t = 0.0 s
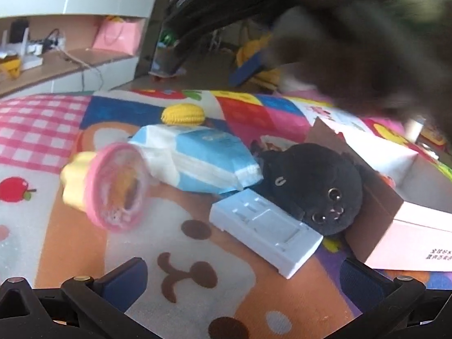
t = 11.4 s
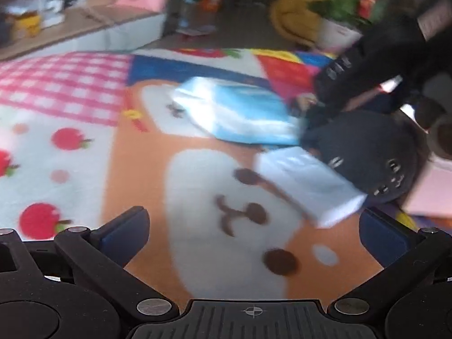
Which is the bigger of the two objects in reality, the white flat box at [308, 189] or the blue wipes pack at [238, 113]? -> blue wipes pack
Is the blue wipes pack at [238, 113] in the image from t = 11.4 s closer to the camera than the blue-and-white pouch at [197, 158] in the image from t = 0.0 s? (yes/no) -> no
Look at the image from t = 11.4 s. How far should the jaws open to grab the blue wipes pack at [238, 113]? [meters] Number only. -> 0.053
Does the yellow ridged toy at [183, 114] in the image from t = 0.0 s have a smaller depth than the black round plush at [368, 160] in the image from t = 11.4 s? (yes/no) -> no
